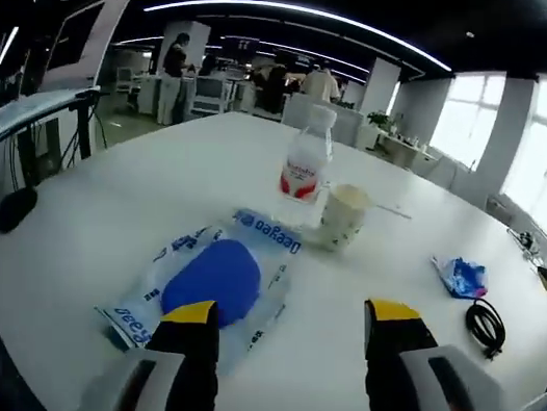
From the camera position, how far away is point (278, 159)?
572 millimetres

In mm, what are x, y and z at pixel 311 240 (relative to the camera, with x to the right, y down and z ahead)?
(55, 51, 311)

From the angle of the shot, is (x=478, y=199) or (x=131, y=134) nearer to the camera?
(x=478, y=199)

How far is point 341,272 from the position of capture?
0.877 feet

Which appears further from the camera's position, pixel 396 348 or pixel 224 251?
pixel 224 251

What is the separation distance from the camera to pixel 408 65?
3.881 metres

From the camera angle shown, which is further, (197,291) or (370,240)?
(370,240)

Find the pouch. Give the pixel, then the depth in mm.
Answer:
(212, 281), 191 mm

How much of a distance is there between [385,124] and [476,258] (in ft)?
11.346

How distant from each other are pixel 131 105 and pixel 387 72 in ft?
20.374

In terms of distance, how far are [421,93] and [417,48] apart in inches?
71.87

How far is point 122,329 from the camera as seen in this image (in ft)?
0.381

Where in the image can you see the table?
(88,220)

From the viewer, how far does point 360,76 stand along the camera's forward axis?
497.1cm

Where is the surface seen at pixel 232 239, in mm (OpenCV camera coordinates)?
(-46, 38, 240)

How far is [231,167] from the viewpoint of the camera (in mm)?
463

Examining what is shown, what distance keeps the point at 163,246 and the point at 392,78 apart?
6.380 m

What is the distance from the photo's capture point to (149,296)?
0.163m

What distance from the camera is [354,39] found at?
385.6 centimetres
